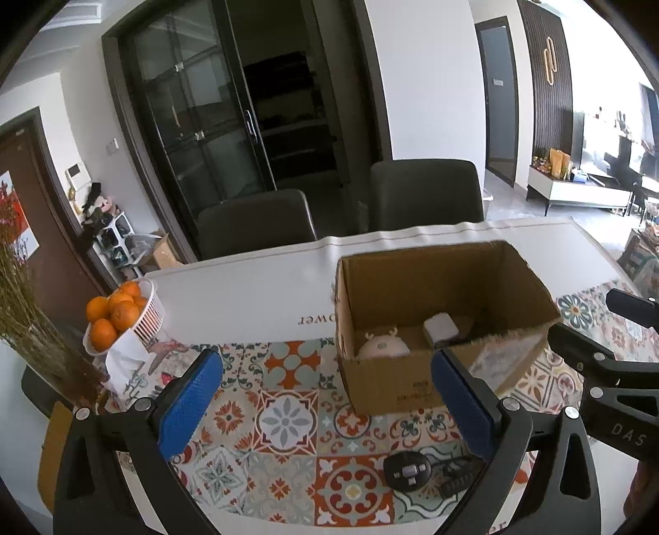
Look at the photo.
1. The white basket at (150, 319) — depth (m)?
0.470 meters.
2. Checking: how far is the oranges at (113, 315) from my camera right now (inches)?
15.8 inches.
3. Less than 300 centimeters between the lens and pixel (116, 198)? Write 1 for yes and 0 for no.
1
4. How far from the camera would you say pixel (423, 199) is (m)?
0.721 meters.
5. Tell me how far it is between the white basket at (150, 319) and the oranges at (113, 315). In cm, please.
9.4 centimeters.
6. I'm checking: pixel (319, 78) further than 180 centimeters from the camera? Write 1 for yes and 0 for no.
0
